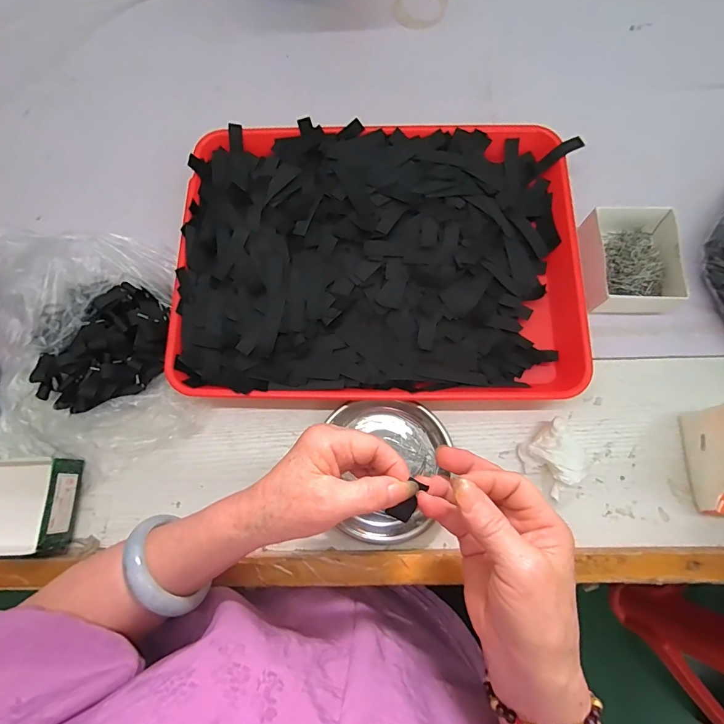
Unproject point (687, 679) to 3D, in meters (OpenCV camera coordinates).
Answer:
(0.608, 0.592, 0.766)

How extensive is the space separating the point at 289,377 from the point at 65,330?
0.227 meters

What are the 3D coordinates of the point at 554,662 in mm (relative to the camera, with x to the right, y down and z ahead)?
(101, 157, 214)

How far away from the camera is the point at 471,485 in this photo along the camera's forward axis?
0.253 m

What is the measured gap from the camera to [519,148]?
45.5 centimetres

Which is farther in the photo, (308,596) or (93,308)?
(93,308)

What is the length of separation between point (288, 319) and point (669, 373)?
386mm

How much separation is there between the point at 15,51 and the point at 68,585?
643mm

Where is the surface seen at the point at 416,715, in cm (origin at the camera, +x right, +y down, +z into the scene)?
(3.4, 21.9, 25.4)

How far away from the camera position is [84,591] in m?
0.281

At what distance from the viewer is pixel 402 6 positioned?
54.2 centimetres

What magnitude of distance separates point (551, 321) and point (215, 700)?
1.316 ft

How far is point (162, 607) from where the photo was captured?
0.277 metres

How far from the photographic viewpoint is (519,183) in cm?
45.5

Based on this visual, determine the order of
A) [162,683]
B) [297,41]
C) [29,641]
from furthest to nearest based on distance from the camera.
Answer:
[297,41]
[29,641]
[162,683]

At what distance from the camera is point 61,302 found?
1.335 ft

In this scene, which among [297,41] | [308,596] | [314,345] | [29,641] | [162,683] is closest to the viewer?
[162,683]

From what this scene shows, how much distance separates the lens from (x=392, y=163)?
1.450 feet

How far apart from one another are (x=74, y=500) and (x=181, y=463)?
0.327ft

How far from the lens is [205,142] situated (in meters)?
0.450

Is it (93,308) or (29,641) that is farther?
(93,308)

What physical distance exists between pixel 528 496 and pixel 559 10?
2.073ft
